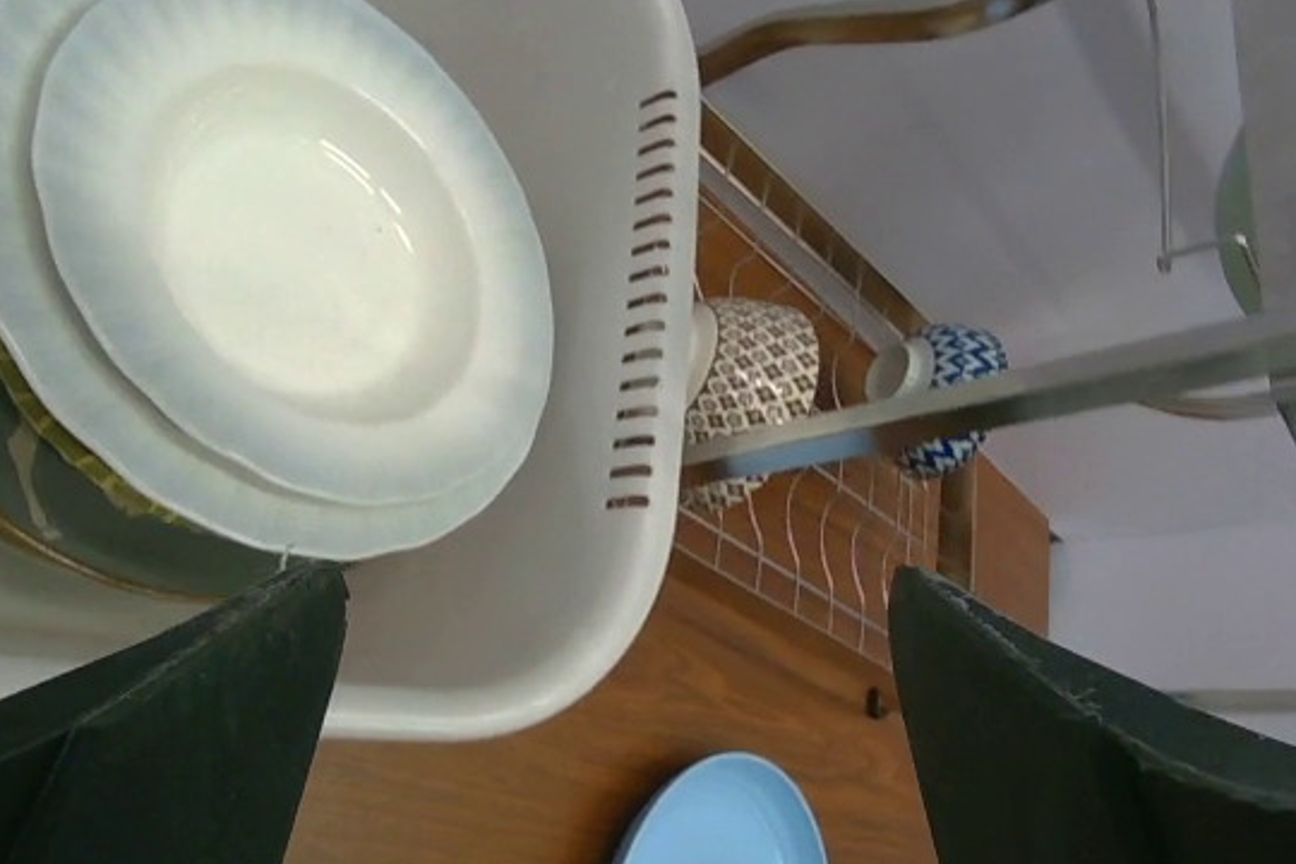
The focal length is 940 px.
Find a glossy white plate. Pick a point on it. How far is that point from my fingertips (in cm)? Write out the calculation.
Where the fingertips would meet: pixel (614, 580), depth ~ 14.8 cm
Glossy white plate: pixel (296, 238), depth ~ 31.5 cm
Ahead = object depth - fingertip depth = 31.5 - 14.8 = 16.7 cm
Right of the fingertips ~ -11.7 cm
Down from the fingertips ~ -8.8 cm
Straight-line distance = sqrt(ahead**2 + right**2 + down**2) = sqrt(16.7**2 + (-11.7)**2 + (-8.8)**2) = 22.2 cm
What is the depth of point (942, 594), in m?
0.125
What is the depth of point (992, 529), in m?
0.919
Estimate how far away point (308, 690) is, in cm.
13.1
